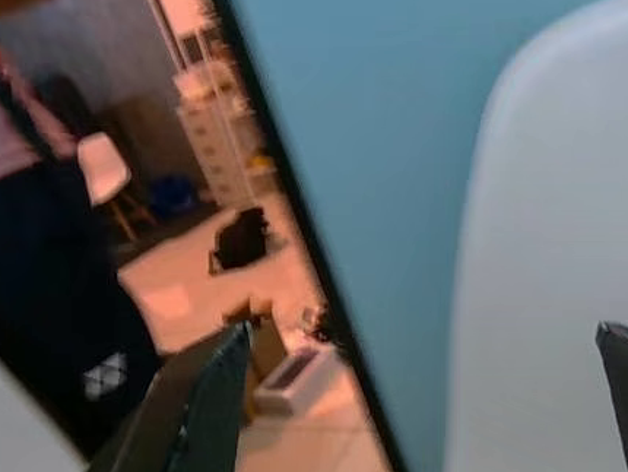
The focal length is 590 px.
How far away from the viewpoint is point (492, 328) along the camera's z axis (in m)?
0.35

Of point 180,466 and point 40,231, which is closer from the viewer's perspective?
point 180,466

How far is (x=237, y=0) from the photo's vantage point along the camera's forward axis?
1.400ft

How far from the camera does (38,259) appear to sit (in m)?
0.84

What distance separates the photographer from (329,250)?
0.47 meters

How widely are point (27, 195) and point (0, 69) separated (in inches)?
7.03

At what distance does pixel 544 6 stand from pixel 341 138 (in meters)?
0.16

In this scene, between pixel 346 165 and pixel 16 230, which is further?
pixel 16 230

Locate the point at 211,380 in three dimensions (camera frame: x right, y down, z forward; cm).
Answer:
(-1.5, 2.2, 8.9)

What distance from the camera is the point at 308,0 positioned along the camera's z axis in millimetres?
402

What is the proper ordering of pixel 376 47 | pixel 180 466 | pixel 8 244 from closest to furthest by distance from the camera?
pixel 180 466 → pixel 376 47 → pixel 8 244

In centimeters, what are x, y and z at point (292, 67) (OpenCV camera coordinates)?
(-1.4, -11.8, 42.7)

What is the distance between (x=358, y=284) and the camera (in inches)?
18.52

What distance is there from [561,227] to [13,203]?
757 mm

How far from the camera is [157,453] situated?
0.246ft

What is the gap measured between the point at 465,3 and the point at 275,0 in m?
0.13

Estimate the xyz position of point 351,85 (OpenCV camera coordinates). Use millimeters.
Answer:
(26, -102, 409)

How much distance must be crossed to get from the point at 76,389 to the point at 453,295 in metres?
0.61

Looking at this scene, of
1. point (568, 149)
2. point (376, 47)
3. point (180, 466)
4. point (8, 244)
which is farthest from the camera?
point (8, 244)

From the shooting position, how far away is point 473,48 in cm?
35.9

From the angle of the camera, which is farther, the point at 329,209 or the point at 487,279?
the point at 329,209

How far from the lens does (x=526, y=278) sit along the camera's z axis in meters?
0.33

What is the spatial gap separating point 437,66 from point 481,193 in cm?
9.0
